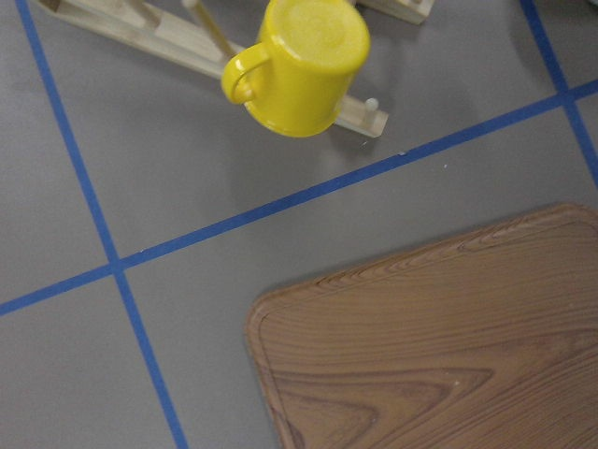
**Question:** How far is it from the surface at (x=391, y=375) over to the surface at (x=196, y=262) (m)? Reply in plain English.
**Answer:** The vector from the surface at (x=391, y=375) to the surface at (x=196, y=262) has a length of 0.187 meters.

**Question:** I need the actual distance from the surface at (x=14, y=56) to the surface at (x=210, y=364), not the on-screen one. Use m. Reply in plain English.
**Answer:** Between the surface at (x=14, y=56) and the surface at (x=210, y=364), the distance is 0.326 meters.

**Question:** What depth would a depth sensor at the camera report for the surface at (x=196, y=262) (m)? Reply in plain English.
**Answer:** The depth of the surface at (x=196, y=262) is 0.376 meters.

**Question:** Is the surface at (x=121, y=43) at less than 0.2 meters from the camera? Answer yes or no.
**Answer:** no

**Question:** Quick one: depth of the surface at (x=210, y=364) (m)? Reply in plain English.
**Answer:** As far as I can tell, the surface at (x=210, y=364) is 0.374 meters from the camera.

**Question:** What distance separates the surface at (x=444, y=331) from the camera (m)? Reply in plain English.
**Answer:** The estimated depth of the surface at (x=444, y=331) from the camera is 0.341 meters.

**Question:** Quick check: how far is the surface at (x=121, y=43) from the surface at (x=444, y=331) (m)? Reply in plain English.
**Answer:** The surface at (x=121, y=43) and the surface at (x=444, y=331) sit about 0.365 meters from each other.

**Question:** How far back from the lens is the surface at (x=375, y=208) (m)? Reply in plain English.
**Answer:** The range from the camera to the surface at (x=375, y=208) is 0.361 meters.

